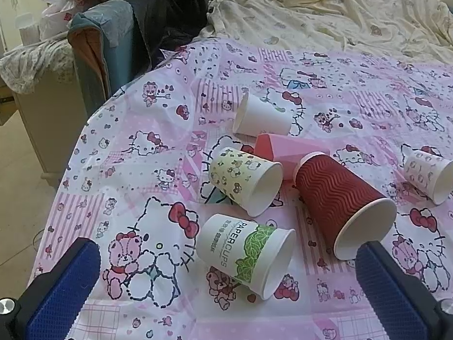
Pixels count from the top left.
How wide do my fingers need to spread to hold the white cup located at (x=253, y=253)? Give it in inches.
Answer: 2.3 in
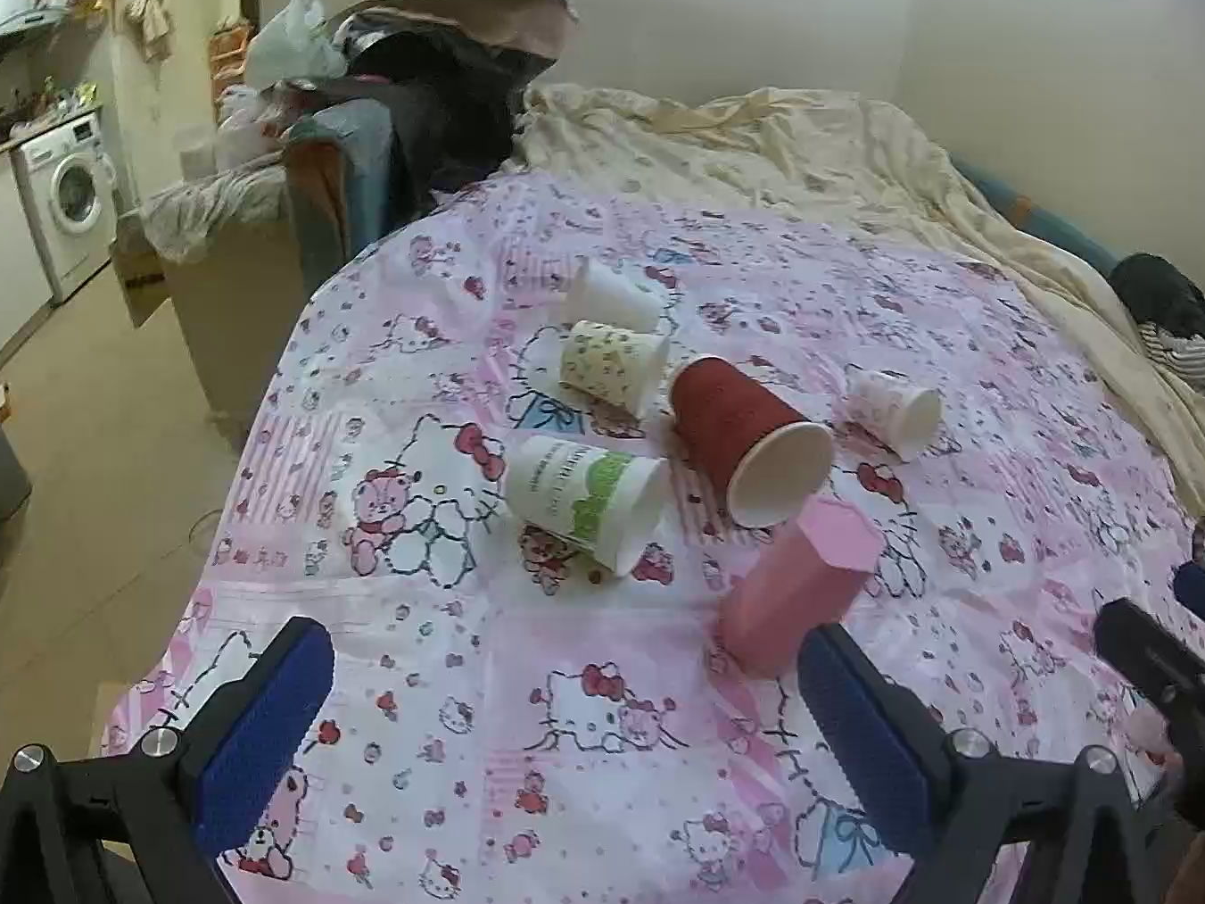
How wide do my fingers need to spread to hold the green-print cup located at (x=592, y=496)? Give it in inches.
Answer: 2.2 in
